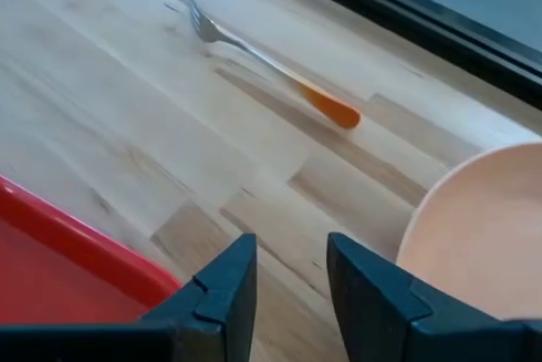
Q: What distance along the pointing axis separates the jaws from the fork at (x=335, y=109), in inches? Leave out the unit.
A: 7.1
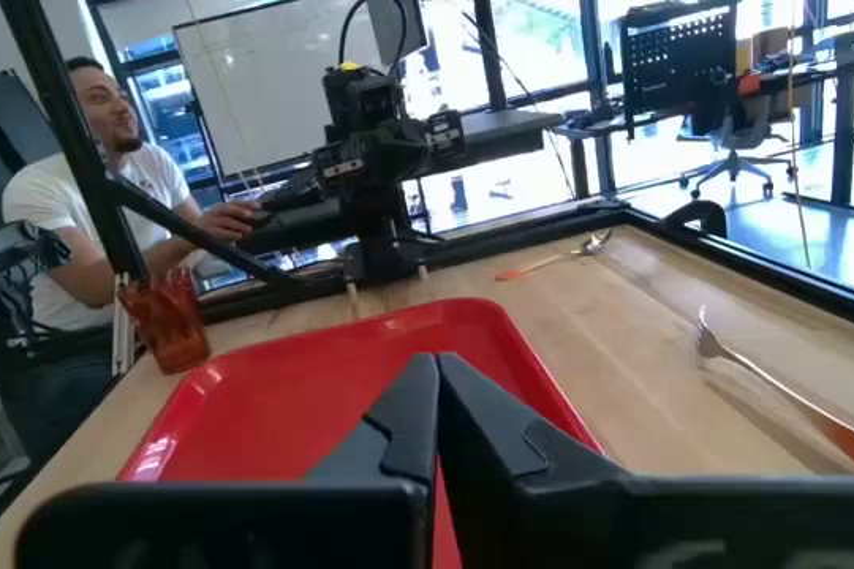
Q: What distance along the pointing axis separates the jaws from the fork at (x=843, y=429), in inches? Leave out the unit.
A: 6.1
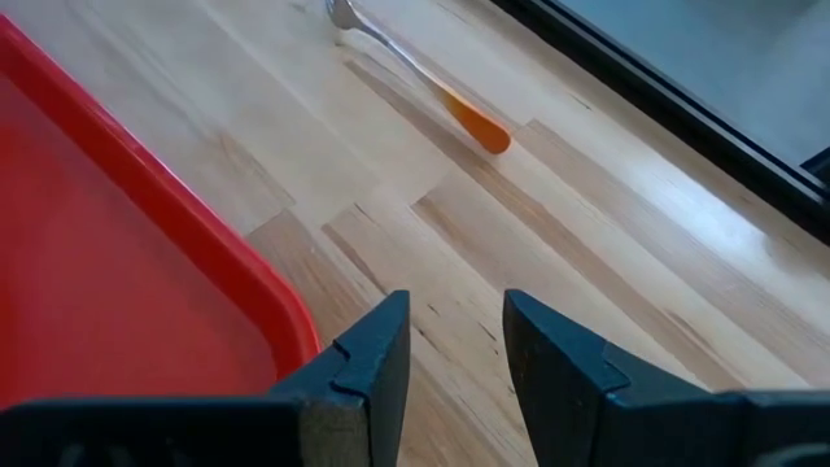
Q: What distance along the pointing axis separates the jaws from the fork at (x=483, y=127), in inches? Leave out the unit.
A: 6.9
